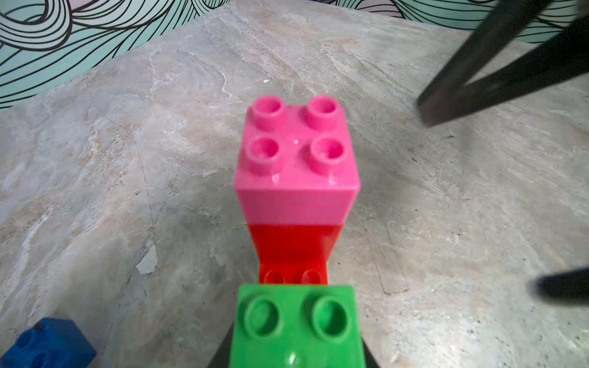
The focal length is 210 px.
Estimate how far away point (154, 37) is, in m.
0.365
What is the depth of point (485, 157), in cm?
20.7
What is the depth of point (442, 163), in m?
0.203
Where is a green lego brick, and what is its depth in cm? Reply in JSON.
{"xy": [297, 327], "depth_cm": 5.2}
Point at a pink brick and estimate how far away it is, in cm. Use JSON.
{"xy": [297, 182], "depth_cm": 5.3}
